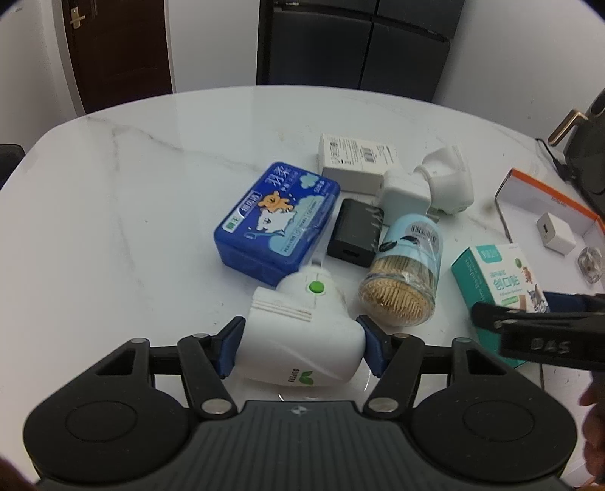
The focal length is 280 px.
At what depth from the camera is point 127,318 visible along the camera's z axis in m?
0.158

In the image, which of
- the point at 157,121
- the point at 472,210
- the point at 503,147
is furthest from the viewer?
the point at 503,147

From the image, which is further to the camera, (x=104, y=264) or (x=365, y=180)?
(x=365, y=180)

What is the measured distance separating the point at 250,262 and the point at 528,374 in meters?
0.233

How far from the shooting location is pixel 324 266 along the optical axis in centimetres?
19.7

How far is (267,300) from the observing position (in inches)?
5.06

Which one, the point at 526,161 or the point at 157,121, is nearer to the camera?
the point at 157,121

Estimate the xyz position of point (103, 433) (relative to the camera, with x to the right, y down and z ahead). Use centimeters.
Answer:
(-4.4, 3.8, 4.2)

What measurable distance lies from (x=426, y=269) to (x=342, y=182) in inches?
4.51

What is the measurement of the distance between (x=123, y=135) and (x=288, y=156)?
215mm

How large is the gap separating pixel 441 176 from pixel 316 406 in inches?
8.60

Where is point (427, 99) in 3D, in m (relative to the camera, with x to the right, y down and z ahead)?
(0.609, -0.778, 1.119)

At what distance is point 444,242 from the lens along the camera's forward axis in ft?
0.735

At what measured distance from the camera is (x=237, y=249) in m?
0.166

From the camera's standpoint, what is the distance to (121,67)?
51.45 inches

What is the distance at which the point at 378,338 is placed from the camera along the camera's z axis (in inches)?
4.42

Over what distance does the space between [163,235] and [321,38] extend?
107.3 centimetres

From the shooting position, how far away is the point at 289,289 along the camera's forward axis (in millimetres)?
146

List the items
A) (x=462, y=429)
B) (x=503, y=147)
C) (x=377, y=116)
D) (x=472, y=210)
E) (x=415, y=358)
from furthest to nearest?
(x=503, y=147) → (x=377, y=116) → (x=472, y=210) → (x=415, y=358) → (x=462, y=429)

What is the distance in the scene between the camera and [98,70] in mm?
1252

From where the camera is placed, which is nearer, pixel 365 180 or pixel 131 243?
pixel 131 243

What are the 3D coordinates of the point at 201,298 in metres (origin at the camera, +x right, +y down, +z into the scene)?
(-0.065, 0.026, 0.174)

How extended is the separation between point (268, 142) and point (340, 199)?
10.7 cm
